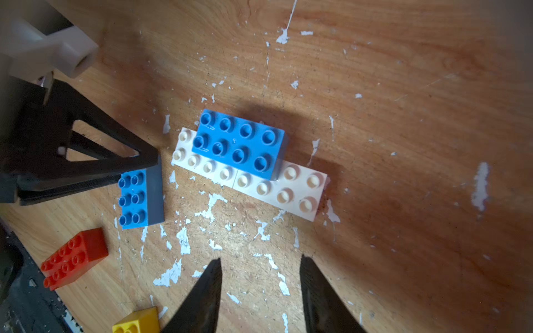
A curtain drawn across the picture starting from the right side would cover which first, the yellow square or the blue brick located at x=243, y=143?
A: the blue brick
B: the yellow square
A
After turning the image a quarter turn clockwise, would the blue brick located at x=243, y=143 sit above or below the yellow square?
A: above
B: below
B
To crop the yellow square out of the photo while keeping the blue brick located at x=243, y=143, which edge should you trim from: bottom or top?
A: bottom
B: top
A
